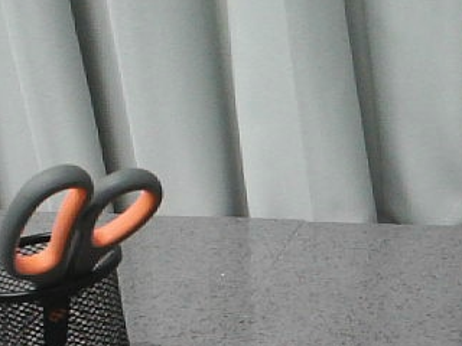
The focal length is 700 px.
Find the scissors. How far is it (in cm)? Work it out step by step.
Pixel: (78, 248)
Opposite edges: (3, 266), (140, 170)
Span in the image = sqrt((140 - 3)^2 + (266 - 170)^2) = 167 px
Actual span: about 7.6 cm
Depth = focal length * actual span / span in the image = 700 * 7.6 / 167 = 31.9 cm
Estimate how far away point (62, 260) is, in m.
0.336
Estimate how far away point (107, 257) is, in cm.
38.7
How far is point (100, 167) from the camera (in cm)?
77.1
